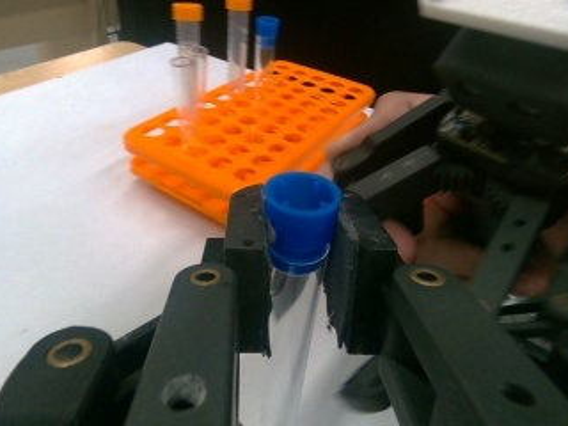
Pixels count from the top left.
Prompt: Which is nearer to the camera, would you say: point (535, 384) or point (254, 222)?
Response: point (535, 384)

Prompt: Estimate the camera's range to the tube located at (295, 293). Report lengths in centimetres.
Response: 11.0

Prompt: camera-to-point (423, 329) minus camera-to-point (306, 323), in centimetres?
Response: -5.2

